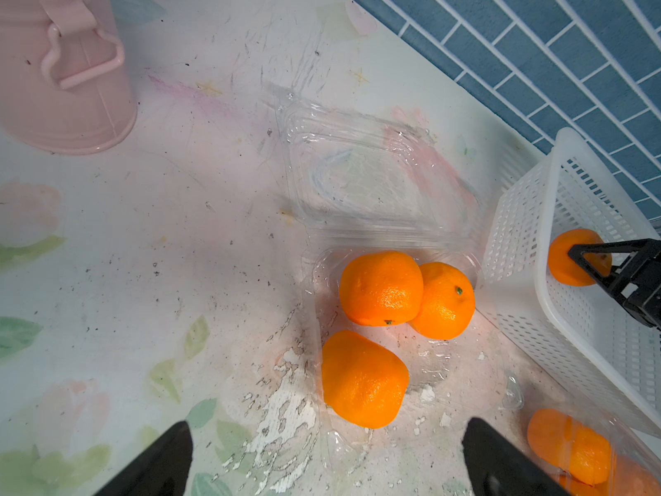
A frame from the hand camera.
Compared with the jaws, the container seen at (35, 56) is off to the left.
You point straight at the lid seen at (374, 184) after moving 0.056 meters to the right and 0.017 meters up.
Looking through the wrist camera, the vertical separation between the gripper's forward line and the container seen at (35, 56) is 0.114 meters up.
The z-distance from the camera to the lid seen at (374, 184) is 0.335 meters.
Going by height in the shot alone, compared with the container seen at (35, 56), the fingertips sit lower.
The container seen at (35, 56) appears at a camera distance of 0.143 meters.
